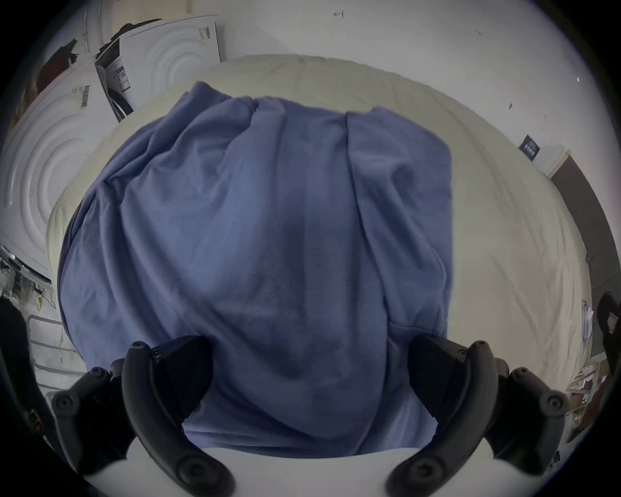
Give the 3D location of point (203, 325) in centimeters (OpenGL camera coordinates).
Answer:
(-5.7, -4.1, -8.1)

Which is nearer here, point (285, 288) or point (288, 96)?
point (285, 288)

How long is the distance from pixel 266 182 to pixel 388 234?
77mm

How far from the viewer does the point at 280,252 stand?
96 millimetres

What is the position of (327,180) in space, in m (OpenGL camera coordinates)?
(0.010, 0.043, -0.110)

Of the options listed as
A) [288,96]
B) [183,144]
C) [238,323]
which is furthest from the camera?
[288,96]

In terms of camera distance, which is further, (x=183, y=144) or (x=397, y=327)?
(x=183, y=144)

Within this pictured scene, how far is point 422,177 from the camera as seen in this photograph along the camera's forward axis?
0.118 metres

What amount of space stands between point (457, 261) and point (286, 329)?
4.96 inches

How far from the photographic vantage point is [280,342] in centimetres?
8.4

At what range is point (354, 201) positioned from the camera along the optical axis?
108 mm

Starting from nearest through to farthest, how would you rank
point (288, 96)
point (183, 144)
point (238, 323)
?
1. point (238, 323)
2. point (183, 144)
3. point (288, 96)

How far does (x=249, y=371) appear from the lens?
0.256 ft

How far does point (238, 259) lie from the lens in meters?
0.092

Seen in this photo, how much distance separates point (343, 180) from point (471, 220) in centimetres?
12.3

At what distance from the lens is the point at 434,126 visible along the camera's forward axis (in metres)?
0.189

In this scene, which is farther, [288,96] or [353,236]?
[288,96]

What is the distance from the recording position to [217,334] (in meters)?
0.081

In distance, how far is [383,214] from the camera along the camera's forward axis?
0.102 m

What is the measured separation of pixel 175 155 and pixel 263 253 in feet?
0.388

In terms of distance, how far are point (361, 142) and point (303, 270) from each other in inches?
4.13

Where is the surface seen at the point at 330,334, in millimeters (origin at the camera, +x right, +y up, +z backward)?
(10, -42, -85)
